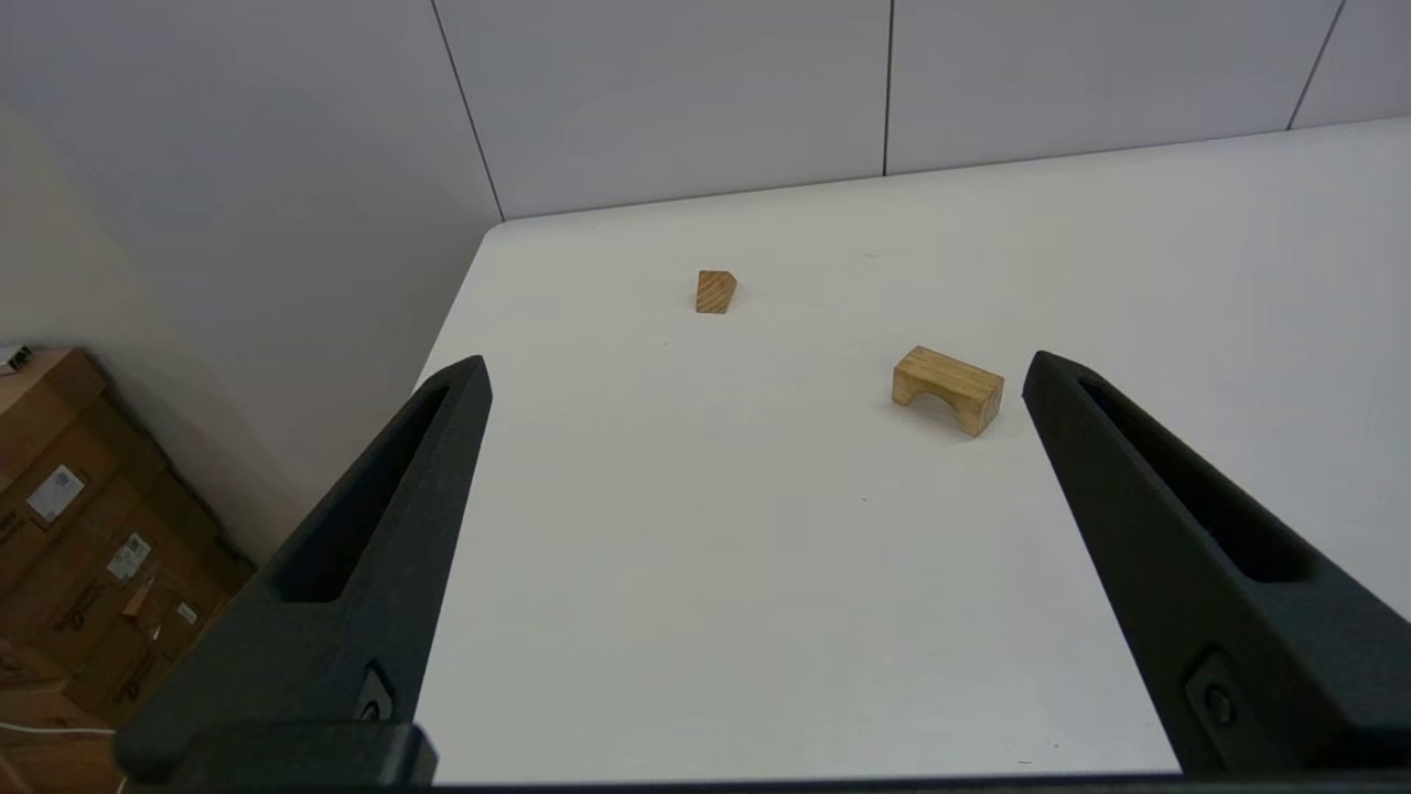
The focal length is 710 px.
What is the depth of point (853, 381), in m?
0.493
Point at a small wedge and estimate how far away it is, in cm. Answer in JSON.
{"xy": [714, 290], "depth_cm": 57.3}
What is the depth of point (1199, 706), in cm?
8.0
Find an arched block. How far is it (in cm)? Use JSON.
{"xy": [948, 389], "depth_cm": 43.3}
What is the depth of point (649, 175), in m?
0.724
